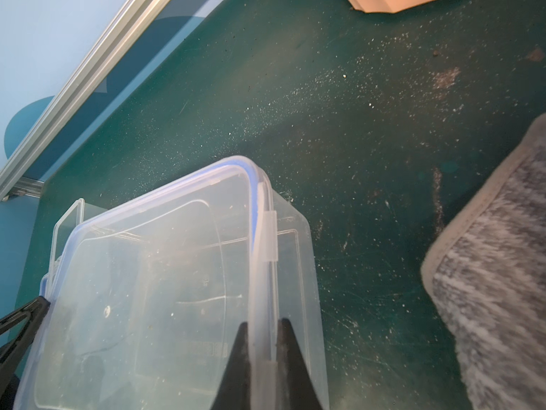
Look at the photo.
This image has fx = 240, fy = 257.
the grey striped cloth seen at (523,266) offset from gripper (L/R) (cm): 11 right
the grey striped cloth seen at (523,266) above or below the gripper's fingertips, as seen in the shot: above
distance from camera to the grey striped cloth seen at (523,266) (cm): 10
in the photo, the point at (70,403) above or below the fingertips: below
